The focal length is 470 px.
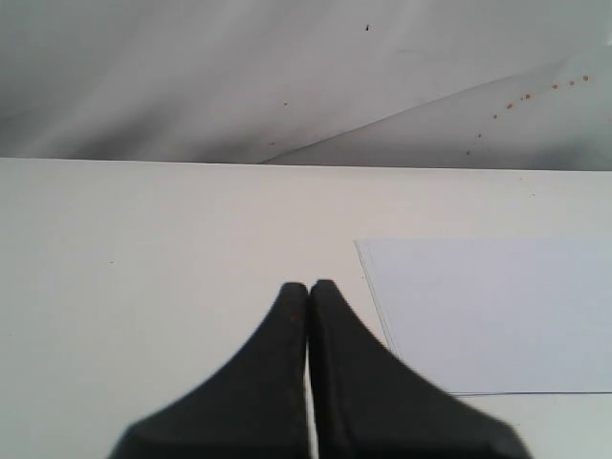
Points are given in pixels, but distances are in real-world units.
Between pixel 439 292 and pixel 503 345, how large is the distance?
0.255 ft

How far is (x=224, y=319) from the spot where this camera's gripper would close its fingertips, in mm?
314

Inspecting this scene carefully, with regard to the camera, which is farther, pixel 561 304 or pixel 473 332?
pixel 561 304

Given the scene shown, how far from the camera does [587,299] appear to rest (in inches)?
18.37

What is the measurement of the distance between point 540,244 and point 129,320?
0.452 m

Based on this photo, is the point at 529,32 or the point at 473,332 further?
the point at 529,32

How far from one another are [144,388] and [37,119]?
58.7 cm

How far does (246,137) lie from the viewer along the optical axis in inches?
31.30

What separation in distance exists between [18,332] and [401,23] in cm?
61.1

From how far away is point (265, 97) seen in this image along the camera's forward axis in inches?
29.69

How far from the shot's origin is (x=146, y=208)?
0.585 m

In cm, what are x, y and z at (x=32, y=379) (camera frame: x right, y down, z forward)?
(-20.3, 12.8, 35.5)

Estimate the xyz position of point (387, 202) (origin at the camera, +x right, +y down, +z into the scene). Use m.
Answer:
(0.111, -0.008, 0.626)

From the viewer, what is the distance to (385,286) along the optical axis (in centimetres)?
47.0

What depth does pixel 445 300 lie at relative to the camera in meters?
0.455

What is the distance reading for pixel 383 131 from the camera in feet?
2.620

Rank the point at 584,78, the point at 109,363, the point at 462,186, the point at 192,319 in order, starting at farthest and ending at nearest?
the point at 584,78
the point at 462,186
the point at 192,319
the point at 109,363

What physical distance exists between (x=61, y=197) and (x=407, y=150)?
54.1cm

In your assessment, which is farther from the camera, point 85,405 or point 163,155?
point 163,155

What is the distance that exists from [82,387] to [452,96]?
25.92 inches

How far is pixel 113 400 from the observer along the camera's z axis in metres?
0.343

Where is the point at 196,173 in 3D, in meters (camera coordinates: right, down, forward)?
(-0.156, -0.050, 0.681)

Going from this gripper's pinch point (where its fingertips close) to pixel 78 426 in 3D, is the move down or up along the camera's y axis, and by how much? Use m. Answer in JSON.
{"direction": "down", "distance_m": 0.116}

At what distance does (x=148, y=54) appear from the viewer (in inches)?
27.91

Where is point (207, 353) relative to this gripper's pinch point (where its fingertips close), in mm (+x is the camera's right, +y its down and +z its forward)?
(-81, 86, 265)

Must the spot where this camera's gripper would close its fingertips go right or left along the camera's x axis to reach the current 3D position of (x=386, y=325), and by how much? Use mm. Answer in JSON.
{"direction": "right", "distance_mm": 72}

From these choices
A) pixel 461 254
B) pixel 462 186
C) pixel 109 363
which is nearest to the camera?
pixel 109 363
